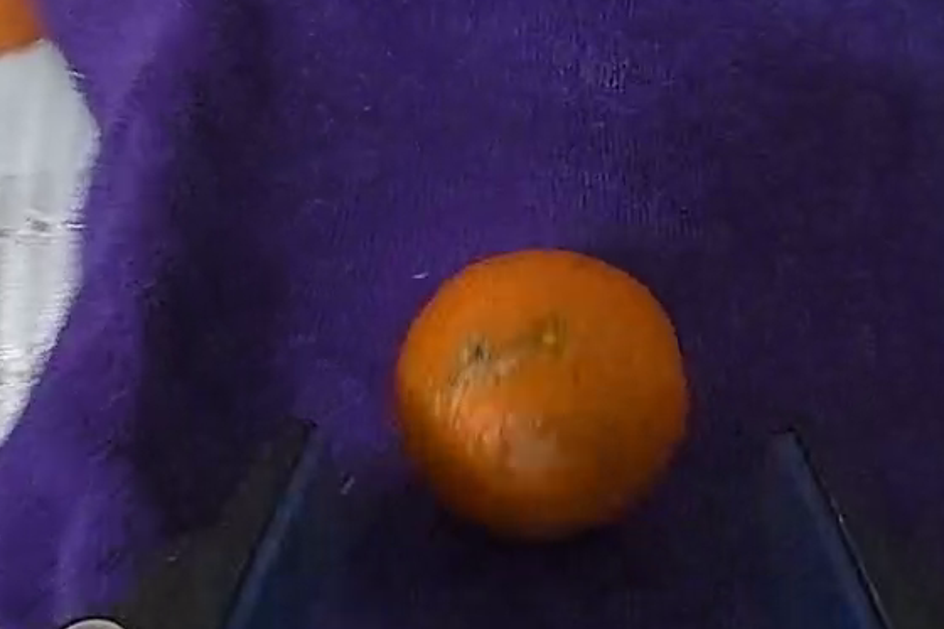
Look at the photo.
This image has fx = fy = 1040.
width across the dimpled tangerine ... 4.1 cm
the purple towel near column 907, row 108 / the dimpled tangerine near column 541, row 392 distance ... 11.0 cm
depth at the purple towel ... 20.5 cm
